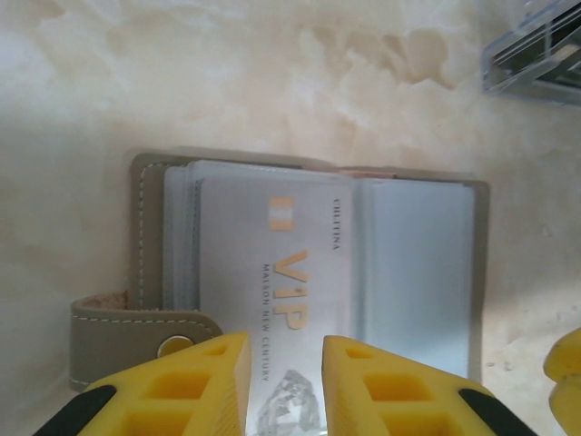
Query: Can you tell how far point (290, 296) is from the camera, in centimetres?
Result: 12.1 centimetres
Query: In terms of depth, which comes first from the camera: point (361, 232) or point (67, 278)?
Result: Point (67, 278)
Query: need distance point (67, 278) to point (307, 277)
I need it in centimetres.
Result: 7.4 centimetres
